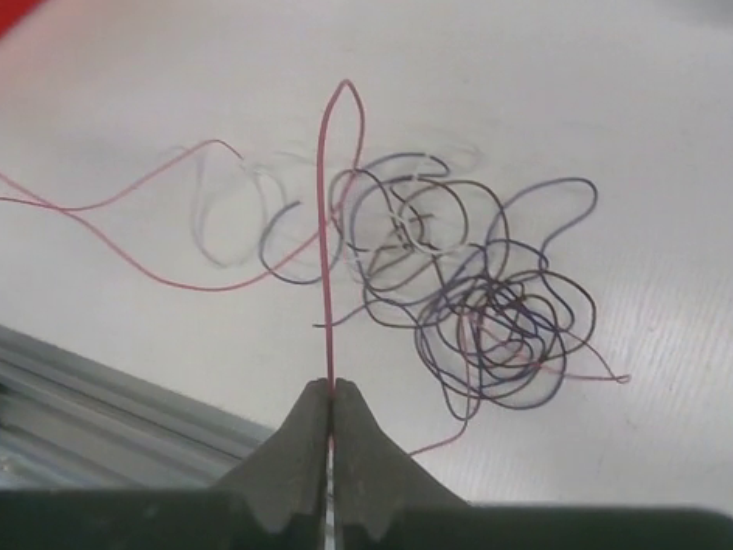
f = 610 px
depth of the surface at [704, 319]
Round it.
35 cm

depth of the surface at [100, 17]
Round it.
49 cm

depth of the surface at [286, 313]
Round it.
43 cm

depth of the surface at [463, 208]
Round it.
39 cm

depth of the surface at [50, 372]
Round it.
49 cm

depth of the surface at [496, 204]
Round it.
39 cm

